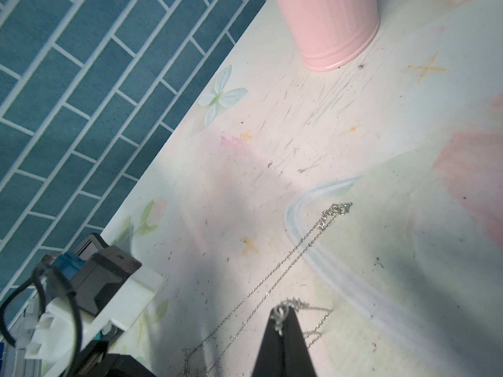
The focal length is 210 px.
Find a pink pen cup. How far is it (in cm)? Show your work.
Pixel: (332, 26)
Endpoints: (292, 35), (374, 35)
Size in the image = 374 - 292 = 82 px
True size: about 8.4 cm
Depth = focal length * true size / size in the image = 210 * 8.4 / 82 = 21.5 cm
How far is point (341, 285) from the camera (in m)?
0.159
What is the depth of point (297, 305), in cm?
16.9
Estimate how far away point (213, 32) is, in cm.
40.7
